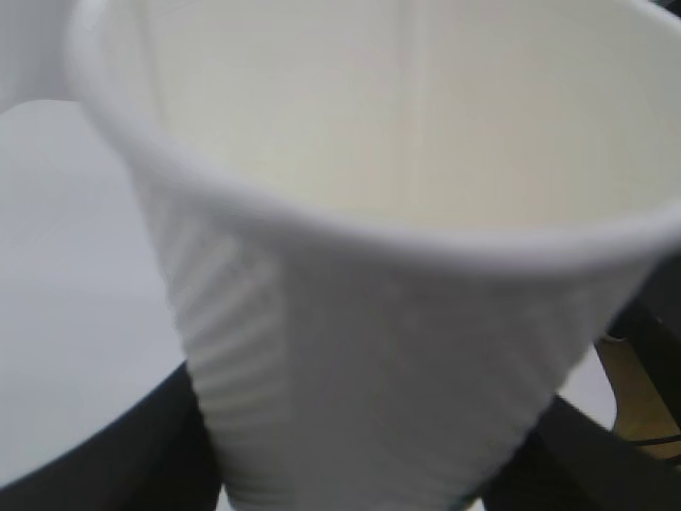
What is the direct line distance between the point at x=13, y=350 and the point at x=136, y=268 in millimetres? -> around 93 mm
Is the point at x=104, y=231 more in the foreground than the point at x=680, y=290? Reply YES or NO. -> NO
quick check: the point at x=13, y=350 or the point at x=40, y=221 closer to cam? -> the point at x=13, y=350
Which is closest to the camera between the point at x=47, y=408 and the point at x=136, y=268? -> the point at x=47, y=408
What's the camera's distance to the point at x=23, y=194 in millimetres? -> around 451 mm
What's the length of the vector from the point at x=680, y=290 to the point at x=40, y=221 in millimetres? -> around 454 mm
How far is it from the point at x=23, y=194 over to the point at x=47, y=408 in millimetres? -> around 242 mm
